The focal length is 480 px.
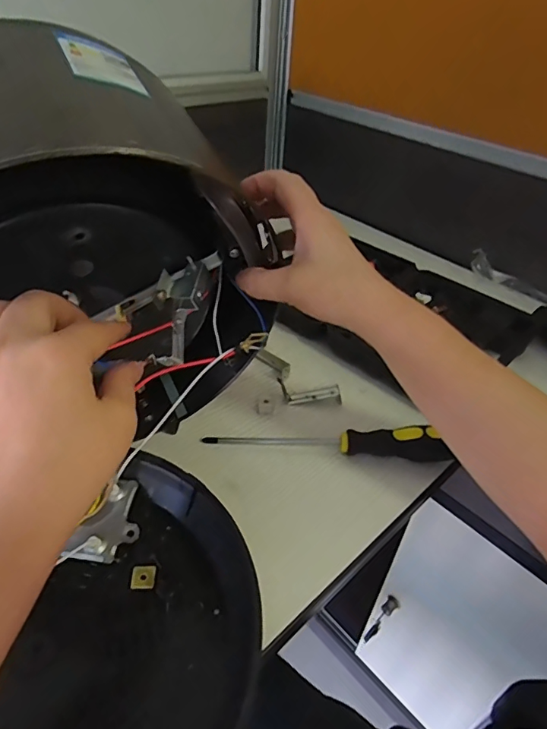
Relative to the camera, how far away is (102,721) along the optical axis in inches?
10.10

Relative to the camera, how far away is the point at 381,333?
30.1 centimetres

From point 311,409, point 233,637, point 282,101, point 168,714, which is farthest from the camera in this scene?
point 282,101

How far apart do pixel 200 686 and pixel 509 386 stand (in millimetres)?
262

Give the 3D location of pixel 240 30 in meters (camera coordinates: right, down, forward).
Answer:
(-0.054, -0.541, 0.773)

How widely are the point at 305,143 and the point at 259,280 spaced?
1.940 ft

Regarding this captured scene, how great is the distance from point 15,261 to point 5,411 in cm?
11.4

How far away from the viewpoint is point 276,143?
0.873 m

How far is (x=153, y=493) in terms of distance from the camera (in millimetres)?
355

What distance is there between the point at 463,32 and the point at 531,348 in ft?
1.486

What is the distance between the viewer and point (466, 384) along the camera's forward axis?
11.90 inches

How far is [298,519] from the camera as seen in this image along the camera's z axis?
372 millimetres

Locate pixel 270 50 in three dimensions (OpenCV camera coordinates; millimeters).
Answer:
(-6, -515, 782)

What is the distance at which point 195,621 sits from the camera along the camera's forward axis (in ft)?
0.962

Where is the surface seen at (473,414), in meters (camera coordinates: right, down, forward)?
(0.128, 0.032, 0.305)

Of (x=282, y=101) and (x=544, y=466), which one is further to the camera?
(x=282, y=101)

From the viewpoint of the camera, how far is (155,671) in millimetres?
274

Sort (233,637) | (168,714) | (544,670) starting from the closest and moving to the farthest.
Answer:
(168,714)
(233,637)
(544,670)

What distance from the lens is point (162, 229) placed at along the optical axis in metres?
0.299

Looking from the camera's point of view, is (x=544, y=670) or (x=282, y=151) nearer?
(x=544, y=670)

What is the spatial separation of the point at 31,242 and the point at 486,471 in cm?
32.2

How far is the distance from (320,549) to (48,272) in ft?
0.866

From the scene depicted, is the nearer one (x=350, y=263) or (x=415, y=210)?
(x=350, y=263)
